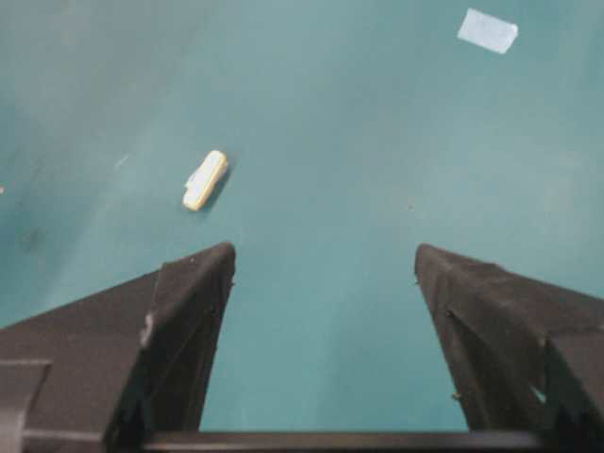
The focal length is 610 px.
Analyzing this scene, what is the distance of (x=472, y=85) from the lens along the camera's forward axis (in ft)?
0.898

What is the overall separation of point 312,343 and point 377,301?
31 mm

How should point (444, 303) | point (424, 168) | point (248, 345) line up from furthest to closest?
point (424, 168), point (248, 345), point (444, 303)

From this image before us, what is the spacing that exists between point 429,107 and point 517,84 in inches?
1.81

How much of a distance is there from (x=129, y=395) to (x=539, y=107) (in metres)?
0.245

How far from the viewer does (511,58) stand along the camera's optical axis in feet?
0.924

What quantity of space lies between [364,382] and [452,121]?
11.9 cm

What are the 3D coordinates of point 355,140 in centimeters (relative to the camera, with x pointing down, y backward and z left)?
(-3.9, -25.5, -2.4)

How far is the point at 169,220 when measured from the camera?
0.232 m

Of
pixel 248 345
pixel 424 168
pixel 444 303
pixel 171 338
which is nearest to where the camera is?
pixel 171 338

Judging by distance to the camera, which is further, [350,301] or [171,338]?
[350,301]

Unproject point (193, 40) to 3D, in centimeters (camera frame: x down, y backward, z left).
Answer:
(-8.0, -25.2, 4.3)

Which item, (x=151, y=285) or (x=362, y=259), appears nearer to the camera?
(x=151, y=285)

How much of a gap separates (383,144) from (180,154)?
8.4 cm

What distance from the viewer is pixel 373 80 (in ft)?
0.867

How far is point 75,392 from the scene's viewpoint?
79 mm

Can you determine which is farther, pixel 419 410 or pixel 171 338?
pixel 419 410

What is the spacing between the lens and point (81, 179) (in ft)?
0.752

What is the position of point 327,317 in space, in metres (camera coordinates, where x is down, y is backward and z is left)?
(0.032, -0.235, -0.011)

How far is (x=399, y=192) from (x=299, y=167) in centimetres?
4.3

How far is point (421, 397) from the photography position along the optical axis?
234 mm

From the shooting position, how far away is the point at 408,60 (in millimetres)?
270

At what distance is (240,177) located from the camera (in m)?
0.241
